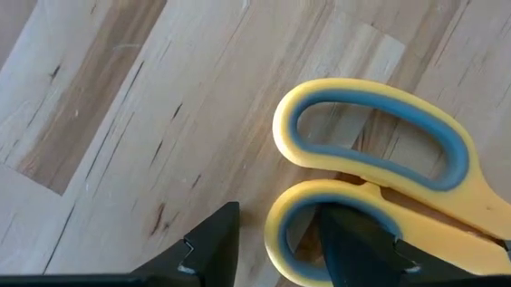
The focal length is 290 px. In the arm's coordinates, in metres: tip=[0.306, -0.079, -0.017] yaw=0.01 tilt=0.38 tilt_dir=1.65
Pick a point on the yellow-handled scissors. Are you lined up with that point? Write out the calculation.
Yellow-handled scissors: pixel (459, 195)
Going straight down, the gripper lands at: (284, 216)
Error right in the picture ≈ 0.062 m
Error up in the picture ≈ 0.008 m
Picture right, in the arm's axes = (cos(yaw), sin(yaw)) = (cos(0.01), sin(0.01)) = (1.000, 0.010)
Picture up, in the arm's axes = (-sin(yaw), cos(yaw)) = (-0.010, 1.000)
Move = error right × picture right + error up × picture up = 0.062 × (1.000, 0.010) + 0.008 × (-0.010, 1.000) = (0.062, 0.009) m
New position = tip + move = (0.306, -0.079) + (0.062, 0.009) = (0.368, -0.070) m
Length of the move = √(0.062² + 0.009²) = 0.063 m
Lined up (within 0.02 m)? 0.063 ≥ 0.02, so no
